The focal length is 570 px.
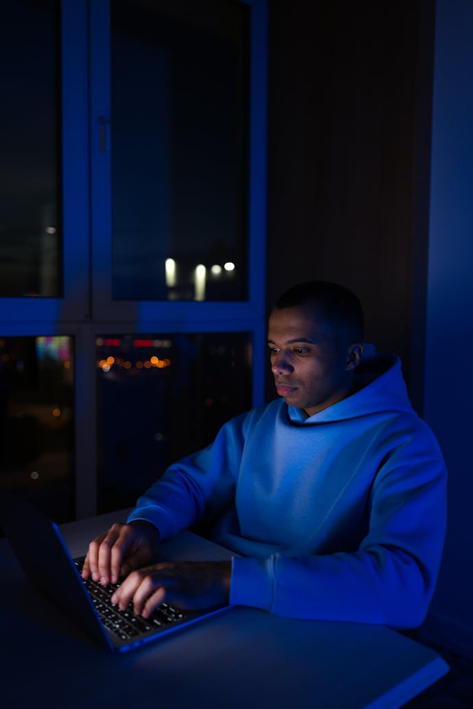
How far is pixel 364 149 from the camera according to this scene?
7.53 ft

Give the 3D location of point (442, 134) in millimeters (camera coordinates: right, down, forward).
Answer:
(764, -817, 2097)

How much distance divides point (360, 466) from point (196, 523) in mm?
551

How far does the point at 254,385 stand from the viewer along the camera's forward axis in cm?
273

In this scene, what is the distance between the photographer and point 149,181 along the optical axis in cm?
246

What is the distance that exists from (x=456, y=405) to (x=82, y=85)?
1878 millimetres

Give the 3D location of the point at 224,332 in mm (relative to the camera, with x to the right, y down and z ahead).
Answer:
(-54, -102, 2648)

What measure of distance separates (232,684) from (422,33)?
7.23 ft

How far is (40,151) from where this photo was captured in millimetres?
2191

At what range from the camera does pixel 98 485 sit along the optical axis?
234 cm

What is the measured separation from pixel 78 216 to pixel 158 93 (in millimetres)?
711

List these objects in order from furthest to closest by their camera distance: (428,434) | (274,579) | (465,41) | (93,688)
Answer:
1. (465,41)
2. (428,434)
3. (274,579)
4. (93,688)

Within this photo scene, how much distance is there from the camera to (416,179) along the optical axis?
84.2 inches

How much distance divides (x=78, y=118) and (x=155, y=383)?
45.9 inches

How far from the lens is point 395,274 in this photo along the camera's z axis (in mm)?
2216

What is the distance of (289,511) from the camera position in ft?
4.58

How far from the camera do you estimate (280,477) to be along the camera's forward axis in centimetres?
143

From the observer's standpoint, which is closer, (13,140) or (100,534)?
(100,534)

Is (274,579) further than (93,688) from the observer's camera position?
Yes

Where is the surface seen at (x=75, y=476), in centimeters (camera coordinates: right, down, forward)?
(-64, 48, 225)

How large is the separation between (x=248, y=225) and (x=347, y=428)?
1560 mm

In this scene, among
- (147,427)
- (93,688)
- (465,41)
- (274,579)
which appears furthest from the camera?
(147,427)

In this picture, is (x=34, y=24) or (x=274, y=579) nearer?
(x=274, y=579)
